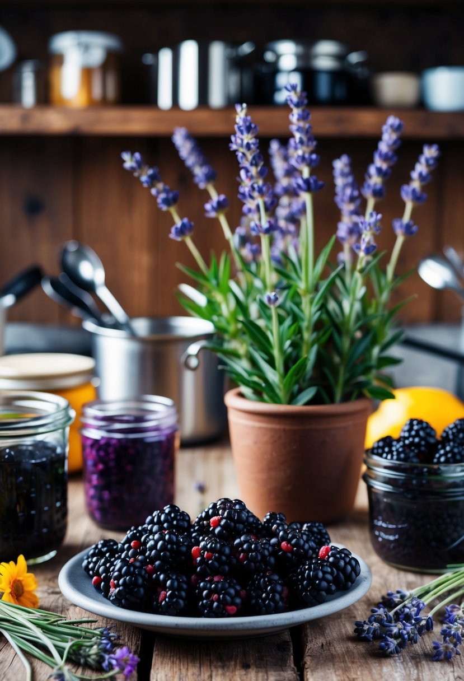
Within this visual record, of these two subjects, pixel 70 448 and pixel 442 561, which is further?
pixel 70 448

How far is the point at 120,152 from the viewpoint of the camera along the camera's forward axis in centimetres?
191

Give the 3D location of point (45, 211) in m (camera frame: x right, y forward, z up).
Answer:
(-0.47, 1.95, 0.32)

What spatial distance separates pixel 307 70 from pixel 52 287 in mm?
687

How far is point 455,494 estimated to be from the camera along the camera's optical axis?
2.67 ft

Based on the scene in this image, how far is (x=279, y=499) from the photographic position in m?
0.96

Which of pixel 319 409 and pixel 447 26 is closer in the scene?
pixel 319 409

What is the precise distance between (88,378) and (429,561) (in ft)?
2.10

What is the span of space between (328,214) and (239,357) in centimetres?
101

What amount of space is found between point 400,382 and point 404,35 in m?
0.83

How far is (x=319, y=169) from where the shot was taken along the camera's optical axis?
75.6 inches

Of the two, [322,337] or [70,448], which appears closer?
[322,337]

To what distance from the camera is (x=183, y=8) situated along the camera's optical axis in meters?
1.86

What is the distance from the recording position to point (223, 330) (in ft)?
3.32

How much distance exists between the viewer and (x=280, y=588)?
65 cm

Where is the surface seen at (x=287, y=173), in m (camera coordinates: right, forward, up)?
(0.08, 1.11, 0.24)

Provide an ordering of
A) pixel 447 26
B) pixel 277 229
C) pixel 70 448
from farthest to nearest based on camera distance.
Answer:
pixel 447 26, pixel 70 448, pixel 277 229

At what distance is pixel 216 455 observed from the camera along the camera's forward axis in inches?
54.1

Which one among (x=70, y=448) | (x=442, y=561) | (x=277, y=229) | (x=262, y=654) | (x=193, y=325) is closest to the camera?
(x=262, y=654)

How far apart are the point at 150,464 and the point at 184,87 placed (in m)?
0.96

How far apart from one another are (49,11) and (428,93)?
3.00 ft

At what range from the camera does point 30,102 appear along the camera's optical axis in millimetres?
1726

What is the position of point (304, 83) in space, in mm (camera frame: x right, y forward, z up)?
(148, 1607, 526)
